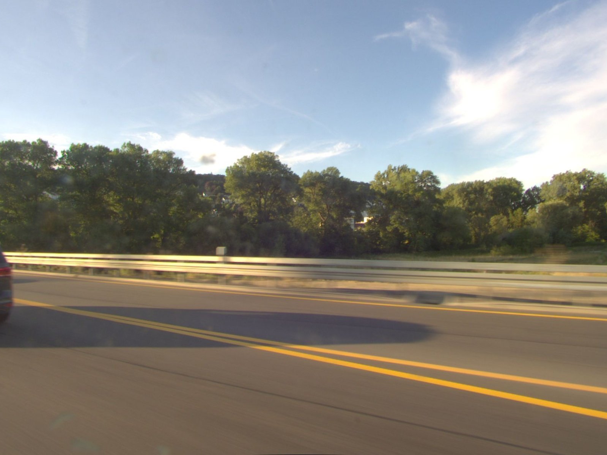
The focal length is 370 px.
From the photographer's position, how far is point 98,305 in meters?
8.53

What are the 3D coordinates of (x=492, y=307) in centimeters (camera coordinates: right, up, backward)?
(420, -171, -831)

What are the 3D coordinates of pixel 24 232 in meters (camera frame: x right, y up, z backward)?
(-56.07, -1.10, -73.93)

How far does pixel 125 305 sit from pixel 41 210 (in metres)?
84.0

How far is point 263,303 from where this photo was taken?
28.8 feet

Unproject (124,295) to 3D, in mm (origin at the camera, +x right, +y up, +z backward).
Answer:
(-4854, -1782, -9991)

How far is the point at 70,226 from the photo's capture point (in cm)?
7769

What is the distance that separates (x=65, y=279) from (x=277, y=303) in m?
10.3

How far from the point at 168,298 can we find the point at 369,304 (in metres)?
5.10

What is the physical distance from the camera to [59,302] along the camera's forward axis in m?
8.96

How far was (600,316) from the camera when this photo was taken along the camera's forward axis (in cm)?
755

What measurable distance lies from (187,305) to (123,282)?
593 centimetres

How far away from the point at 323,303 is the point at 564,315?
5013mm

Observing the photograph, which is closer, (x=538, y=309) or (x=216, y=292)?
(x=538, y=309)

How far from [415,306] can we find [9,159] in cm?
9747

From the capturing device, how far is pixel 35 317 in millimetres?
6896

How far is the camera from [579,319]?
23.8 ft

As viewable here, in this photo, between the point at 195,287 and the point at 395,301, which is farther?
the point at 195,287

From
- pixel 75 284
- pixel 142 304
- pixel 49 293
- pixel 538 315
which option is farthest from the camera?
pixel 75 284

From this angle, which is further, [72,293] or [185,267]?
[185,267]

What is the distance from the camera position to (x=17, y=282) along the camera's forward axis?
6077mm

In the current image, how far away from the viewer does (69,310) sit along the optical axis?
791 centimetres

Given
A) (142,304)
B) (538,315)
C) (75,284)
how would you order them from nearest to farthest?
(538,315) < (142,304) < (75,284)
